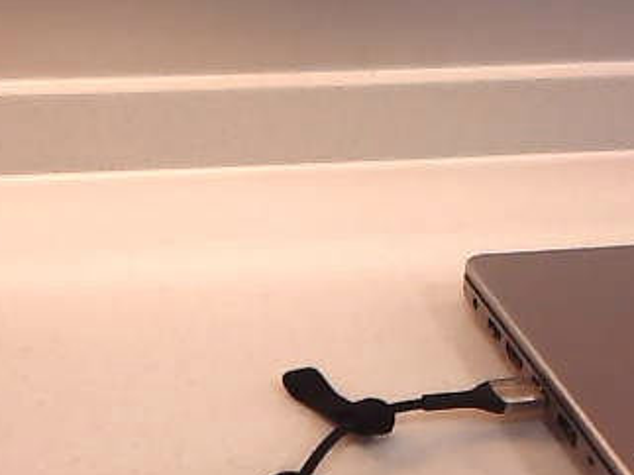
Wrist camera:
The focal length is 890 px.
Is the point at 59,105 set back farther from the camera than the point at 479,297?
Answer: Yes.
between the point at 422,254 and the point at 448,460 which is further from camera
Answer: point at 422,254
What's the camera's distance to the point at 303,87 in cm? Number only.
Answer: 50.7
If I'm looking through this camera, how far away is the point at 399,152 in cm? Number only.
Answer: 53.4
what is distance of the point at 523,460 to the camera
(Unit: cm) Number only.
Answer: 29.4
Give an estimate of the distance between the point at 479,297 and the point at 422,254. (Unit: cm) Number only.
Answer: 7.2
